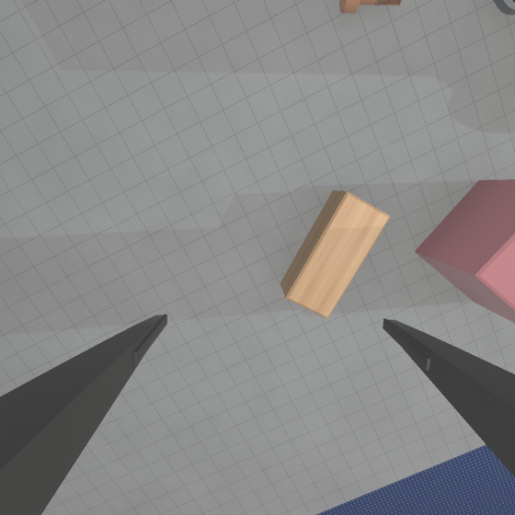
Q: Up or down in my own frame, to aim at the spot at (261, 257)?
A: up
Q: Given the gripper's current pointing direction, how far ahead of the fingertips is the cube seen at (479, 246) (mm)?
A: 19
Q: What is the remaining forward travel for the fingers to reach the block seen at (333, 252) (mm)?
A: 32
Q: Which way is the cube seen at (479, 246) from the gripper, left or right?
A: right
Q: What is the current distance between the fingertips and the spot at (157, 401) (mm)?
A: 135
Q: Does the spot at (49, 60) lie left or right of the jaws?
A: left
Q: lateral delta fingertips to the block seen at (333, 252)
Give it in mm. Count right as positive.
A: +34
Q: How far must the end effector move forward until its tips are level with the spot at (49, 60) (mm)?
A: 52
